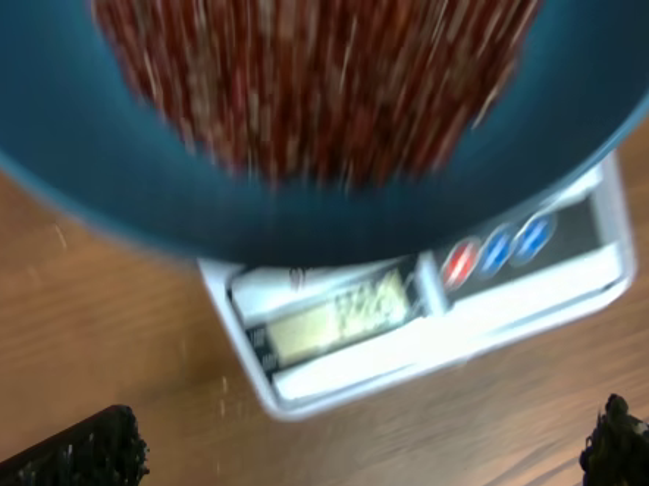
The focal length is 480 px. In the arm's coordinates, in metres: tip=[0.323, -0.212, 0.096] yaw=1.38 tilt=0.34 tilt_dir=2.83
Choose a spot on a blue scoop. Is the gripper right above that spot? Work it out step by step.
Blue scoop: pixel (9, 60)
Spot straight below the gripper: (363, 328)
Offset right in the image: about -0.077 m
Offset up in the image: about 0.076 m
Image right, in the arm's axes = (cos(yaw), sin(yaw)) = (cos(1.38), sin(1.38)) = (0.190, 0.982)
Image up, in the arm's axes = (-sin(yaw), cos(yaw)) = (-0.982, 0.190)
Move = offset right * image right + offset up * image up = -0.077 * (0.190, 0.982) + 0.076 * (-0.982, 0.190) = (-0.089, -0.061) m
New position = tip + move = (0.323, -0.212) + (-0.089, -0.061) = (0.234, -0.273) m
Length of the move = sqrt((-0.089)^2 + (-0.061)^2) = 0.108 m
Lined up (within 0.02 m)? 0.108 >= 0.02, so no
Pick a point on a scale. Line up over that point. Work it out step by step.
Scale: pixel (341, 331)
Spot straight below the gripper: (363, 328)
Offset right in the image: about -0.008 m
Offset up in the image: about -0.001 m
Image right, in the arm's axes = (cos(yaw), sin(yaw)) = (cos(1.38), sin(1.38)) = (0.190, 0.982)
Image up, in the arm's axes = (-sin(yaw), cos(yaw)) = (-0.982, 0.190)
Move = offset right * image right + offset up * image up = -0.008 * (0.190, 0.982) + (-0.001) * (-0.982, 0.190) = (-0.001, -0.008) m
New position = tip + move = (0.323, -0.212) + (-0.001, -0.008) = (0.322, -0.220) m
Length of the move = sqrt((-0.001)^2 + (-0.008)^2) = 0.008 m
Lined up to begin with (within 0.02 m)? 0.008 < 0.02, so yes
